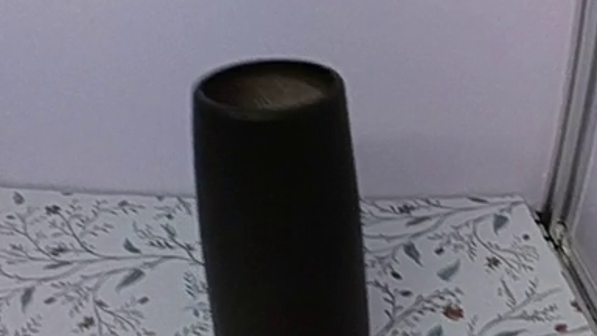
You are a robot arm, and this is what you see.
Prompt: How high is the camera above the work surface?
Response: The camera is at 11.8 inches.

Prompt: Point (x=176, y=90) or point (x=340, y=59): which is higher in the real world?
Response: It's point (x=340, y=59).

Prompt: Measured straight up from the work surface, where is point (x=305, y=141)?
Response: Its height is 7.8 inches.

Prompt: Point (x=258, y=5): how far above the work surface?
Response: It's 7.8 inches up.

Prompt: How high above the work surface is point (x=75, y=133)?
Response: It's 2.7 inches up.

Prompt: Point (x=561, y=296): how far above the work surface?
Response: It's 0.0 inches up.

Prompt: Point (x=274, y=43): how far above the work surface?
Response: It's 6.4 inches up.

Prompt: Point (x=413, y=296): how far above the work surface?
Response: It's 0.0 inches up.

